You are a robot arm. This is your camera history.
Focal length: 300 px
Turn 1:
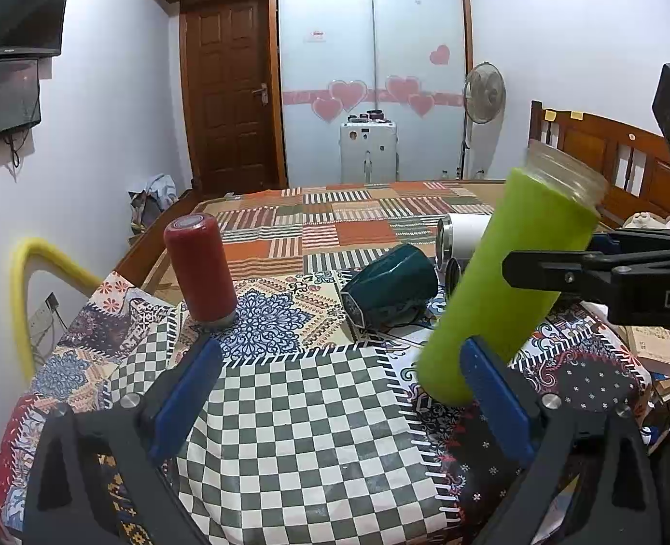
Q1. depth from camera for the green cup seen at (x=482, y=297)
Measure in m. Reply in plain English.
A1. The distance from the camera to the green cup seen at (x=482, y=297) comes out to 0.15 m.

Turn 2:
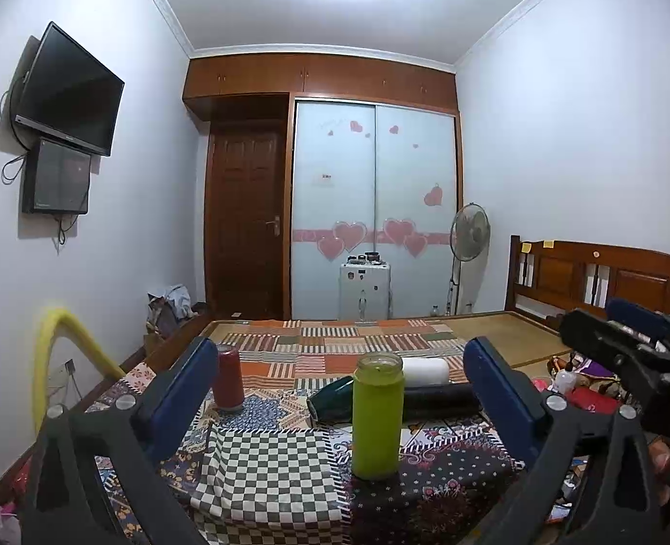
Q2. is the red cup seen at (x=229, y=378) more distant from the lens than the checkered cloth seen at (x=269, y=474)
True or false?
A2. True.

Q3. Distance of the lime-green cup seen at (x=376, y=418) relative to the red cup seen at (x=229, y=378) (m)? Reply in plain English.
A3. The segment joining the red cup seen at (x=229, y=378) and the lime-green cup seen at (x=376, y=418) has a length of 0.28 m.

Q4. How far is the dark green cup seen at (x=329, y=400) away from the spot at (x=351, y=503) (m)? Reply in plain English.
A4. A straight line from the dark green cup seen at (x=329, y=400) to the spot at (x=351, y=503) would be 0.20 m long.

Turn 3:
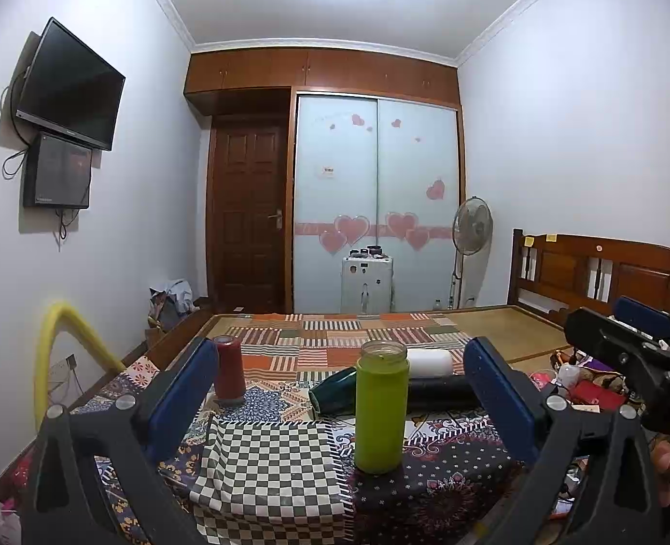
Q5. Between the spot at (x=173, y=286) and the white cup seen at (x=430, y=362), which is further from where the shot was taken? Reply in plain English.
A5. Between the spot at (x=173, y=286) and the white cup seen at (x=430, y=362), the one that lies farther from the camera is the spot at (x=173, y=286).

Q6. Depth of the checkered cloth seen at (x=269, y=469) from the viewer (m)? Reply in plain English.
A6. The scene depth at the checkered cloth seen at (x=269, y=469) is 0.33 m.

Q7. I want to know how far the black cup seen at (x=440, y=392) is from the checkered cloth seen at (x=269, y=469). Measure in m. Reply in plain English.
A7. The black cup seen at (x=440, y=392) and the checkered cloth seen at (x=269, y=469) sit about 0.30 m from each other.

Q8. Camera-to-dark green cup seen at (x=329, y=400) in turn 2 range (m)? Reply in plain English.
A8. The dark green cup seen at (x=329, y=400) in turn 2 is at a depth of 0.47 m.

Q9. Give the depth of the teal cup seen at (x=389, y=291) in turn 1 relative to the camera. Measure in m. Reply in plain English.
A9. The estimated depth of the teal cup seen at (x=389, y=291) in turn 1 from the camera is 0.28 m.

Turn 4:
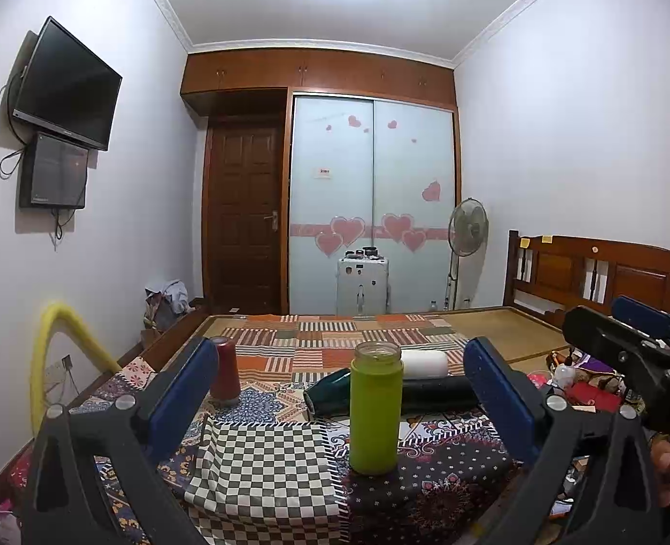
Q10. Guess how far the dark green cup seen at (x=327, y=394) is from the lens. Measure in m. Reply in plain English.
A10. From the lens, the dark green cup seen at (x=327, y=394) is about 0.46 m away.

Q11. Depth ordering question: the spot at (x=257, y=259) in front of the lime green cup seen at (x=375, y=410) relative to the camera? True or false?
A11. False.

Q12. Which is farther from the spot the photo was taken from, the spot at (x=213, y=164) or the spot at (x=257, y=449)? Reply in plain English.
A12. Ranking the spot at (x=213, y=164) and the spot at (x=257, y=449) by depth, the farther comes out as the spot at (x=213, y=164).

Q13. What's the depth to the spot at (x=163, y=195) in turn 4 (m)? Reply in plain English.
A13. The z-distance from the camera to the spot at (x=163, y=195) in turn 4 is 2.07 m.

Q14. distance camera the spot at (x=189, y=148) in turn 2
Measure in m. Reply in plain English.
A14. The image puts the spot at (x=189, y=148) in turn 2 at a depth of 2.49 m.

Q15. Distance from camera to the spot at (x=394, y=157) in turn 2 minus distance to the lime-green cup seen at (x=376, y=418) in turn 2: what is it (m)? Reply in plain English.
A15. Along the optical axis, the spot at (x=394, y=157) in turn 2 is offset behind the lime-green cup seen at (x=376, y=418) in turn 2 by 2.07 m.

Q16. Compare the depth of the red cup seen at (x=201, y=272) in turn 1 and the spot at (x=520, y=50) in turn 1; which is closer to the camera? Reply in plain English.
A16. Between the red cup seen at (x=201, y=272) in turn 1 and the spot at (x=520, y=50) in turn 1, the lens is nearest to the red cup seen at (x=201, y=272) in turn 1.

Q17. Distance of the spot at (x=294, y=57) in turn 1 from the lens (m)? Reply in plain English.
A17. Seen from the camera, the spot at (x=294, y=57) in turn 1 lies at a depth of 1.69 m.

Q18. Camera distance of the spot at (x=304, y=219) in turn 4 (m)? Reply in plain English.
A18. The image puts the spot at (x=304, y=219) in turn 4 at a depth of 2.40 m.

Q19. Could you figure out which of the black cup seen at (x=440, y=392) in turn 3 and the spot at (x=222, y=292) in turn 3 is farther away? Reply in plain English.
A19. Of the black cup seen at (x=440, y=392) in turn 3 and the spot at (x=222, y=292) in turn 3, the one with the larger depth is the spot at (x=222, y=292) in turn 3.

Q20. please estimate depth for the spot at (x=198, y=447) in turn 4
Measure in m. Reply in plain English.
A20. The spot at (x=198, y=447) in turn 4 is at a depth of 0.33 m.

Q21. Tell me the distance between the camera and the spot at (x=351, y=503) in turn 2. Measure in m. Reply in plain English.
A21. From where the picture was taken, the spot at (x=351, y=503) in turn 2 is about 0.29 m away.

